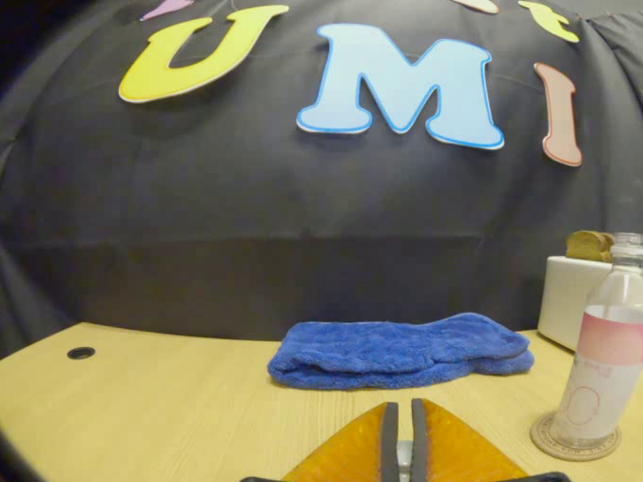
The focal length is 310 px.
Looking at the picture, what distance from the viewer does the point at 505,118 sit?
1.641 ft

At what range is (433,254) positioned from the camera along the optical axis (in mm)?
490

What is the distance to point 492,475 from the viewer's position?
0.052 metres

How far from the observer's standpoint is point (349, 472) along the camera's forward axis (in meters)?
0.066

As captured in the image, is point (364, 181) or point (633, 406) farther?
point (364, 181)

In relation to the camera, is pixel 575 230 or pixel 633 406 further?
pixel 575 230

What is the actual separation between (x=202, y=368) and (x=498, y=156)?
653mm

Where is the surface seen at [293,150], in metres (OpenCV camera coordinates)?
(-0.053, -0.171, 0.491)

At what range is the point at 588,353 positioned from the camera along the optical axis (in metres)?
0.139

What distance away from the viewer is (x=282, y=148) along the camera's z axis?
0.491 m

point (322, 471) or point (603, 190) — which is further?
point (603, 190)

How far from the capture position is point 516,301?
1.618 feet

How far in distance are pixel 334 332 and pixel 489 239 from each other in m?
0.336

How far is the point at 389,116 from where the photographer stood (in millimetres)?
490

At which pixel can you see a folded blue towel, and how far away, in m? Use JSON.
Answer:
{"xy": [401, 351], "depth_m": 0.361}

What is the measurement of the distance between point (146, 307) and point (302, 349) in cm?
32.6

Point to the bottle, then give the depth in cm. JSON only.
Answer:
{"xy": [609, 350], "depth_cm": 12.2}

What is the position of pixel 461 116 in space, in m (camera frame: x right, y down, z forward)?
(0.247, -0.281, 0.492)

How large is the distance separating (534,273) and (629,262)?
42.3cm
